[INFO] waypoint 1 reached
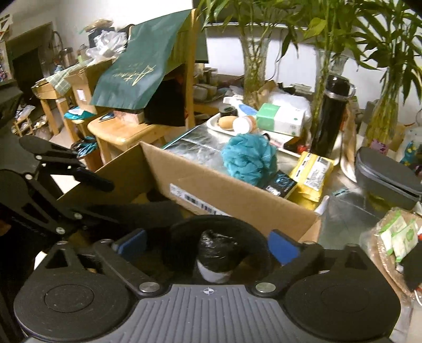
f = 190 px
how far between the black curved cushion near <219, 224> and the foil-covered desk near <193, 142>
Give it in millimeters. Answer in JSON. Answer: {"answer_mm": 394}
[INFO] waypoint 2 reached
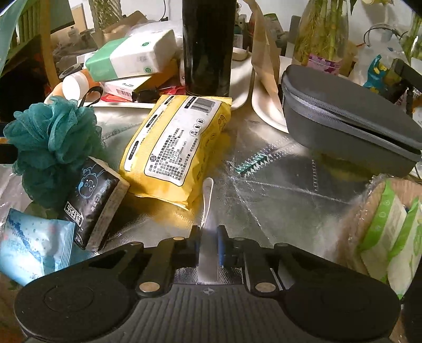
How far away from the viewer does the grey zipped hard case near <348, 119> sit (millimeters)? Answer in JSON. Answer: {"answer_mm": 146}
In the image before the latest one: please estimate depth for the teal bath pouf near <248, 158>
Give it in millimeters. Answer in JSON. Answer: {"answer_mm": 384}
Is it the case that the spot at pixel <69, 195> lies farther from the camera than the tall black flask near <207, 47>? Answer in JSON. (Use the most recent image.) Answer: {"answer": false}
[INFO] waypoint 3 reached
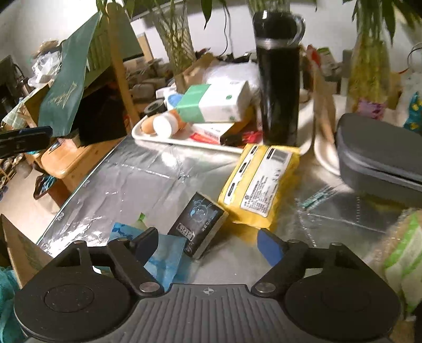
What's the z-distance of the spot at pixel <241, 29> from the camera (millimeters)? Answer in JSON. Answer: {"answer_mm": 739}
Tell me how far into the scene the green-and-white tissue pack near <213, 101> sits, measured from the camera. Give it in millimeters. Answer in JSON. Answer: {"answer_mm": 334}
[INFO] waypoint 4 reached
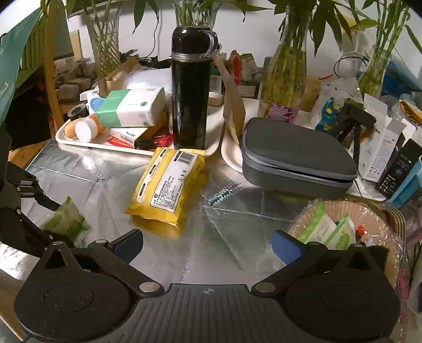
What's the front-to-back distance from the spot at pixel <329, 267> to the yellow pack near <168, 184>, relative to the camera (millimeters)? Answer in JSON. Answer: {"answer_mm": 213}
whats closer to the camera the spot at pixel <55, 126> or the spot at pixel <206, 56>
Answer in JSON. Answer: {"answer": "spot at pixel <206, 56>"}
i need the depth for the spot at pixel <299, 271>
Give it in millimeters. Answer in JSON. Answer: {"answer_mm": 61}
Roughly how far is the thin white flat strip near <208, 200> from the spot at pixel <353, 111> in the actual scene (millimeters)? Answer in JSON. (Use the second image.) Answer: {"answer_mm": 170}
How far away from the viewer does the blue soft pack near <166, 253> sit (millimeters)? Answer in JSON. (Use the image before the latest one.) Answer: {"answer_mm": 227}
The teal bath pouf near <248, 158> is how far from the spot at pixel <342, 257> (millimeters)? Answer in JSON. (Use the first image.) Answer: {"answer_mm": 329}
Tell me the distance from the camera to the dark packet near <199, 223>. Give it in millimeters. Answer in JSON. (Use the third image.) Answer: {"answer_mm": 236}
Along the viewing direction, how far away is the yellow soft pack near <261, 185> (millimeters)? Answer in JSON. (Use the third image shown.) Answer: {"answer_mm": 246}
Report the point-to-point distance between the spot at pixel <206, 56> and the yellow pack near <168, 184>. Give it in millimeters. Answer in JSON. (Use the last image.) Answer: {"answer_mm": 195}
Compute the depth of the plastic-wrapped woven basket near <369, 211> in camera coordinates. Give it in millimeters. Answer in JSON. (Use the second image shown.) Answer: {"answer_mm": 151}
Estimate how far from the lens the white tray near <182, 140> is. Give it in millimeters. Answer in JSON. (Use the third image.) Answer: {"answer_mm": 417}
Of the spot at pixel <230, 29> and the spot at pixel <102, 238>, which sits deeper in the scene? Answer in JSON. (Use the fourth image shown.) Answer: {"answer": "spot at pixel <230, 29>"}
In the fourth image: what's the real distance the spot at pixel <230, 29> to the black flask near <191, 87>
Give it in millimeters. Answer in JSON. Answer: {"answer_mm": 675}
